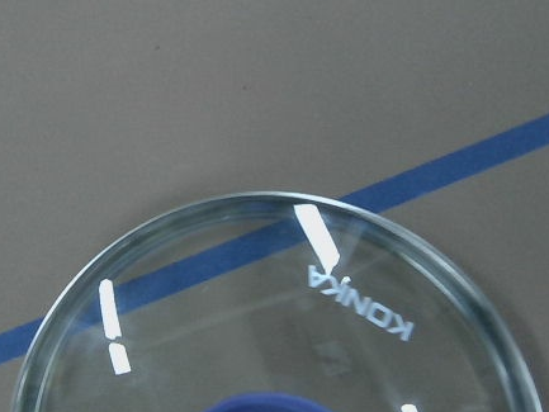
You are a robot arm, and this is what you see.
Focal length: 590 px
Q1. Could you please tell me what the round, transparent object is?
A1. It appears to be a glass lid, like one for a pot or pan.

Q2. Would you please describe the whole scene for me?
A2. A round, clear glass lid with a pale rim is seen close up, cut off by the bottom of the photo, with part of a blue knob visible. It is over a plain grey-brown surface crossed by a diagonal blue stripe, which shows through the glass. Bright reflections and pale lettering reading "KONKA" can be seen on the glass.

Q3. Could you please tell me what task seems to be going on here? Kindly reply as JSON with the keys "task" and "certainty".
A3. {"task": "possibly approaching or handling a round glass lid on a flat surface", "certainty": "low"}

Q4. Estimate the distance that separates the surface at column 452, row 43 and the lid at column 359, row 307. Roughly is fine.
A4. Around 10 centimeters

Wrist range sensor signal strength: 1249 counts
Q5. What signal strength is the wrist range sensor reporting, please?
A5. 1249 counts

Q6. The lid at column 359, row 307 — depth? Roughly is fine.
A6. Around 21 centimeters

